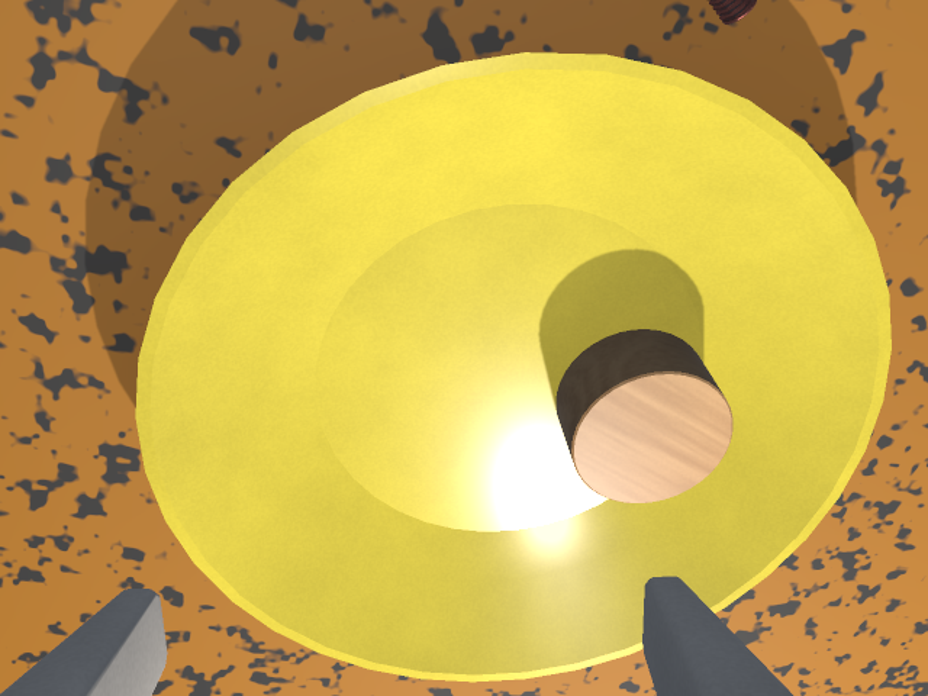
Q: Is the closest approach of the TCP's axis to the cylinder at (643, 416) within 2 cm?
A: No.
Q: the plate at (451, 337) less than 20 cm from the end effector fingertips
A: Yes.
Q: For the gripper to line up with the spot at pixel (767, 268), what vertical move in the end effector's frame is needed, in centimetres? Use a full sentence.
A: Seen from the wrist camera, the spot at pixel (767, 268) sits off the gripper axis vertically, at 4.2 cm up.
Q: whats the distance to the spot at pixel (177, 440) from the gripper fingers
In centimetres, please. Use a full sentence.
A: Right now, the spot at pixel (177, 440) is 8.6 cm from the gripper tips.
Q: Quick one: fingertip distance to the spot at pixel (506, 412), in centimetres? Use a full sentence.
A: The distance separating the spot at pixel (506, 412) from the fingertips is 9.5 cm.
